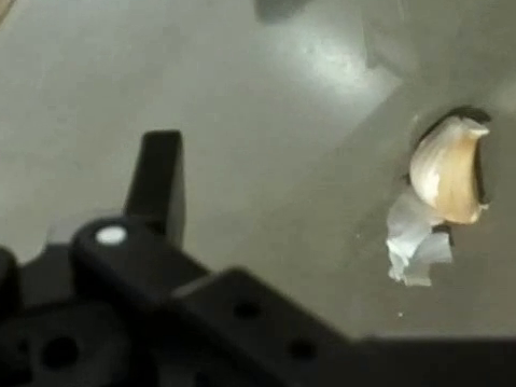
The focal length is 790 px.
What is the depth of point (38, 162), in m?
0.23
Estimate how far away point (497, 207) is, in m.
0.23
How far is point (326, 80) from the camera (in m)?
0.21
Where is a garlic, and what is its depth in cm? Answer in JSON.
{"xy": [443, 169], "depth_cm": 21.2}
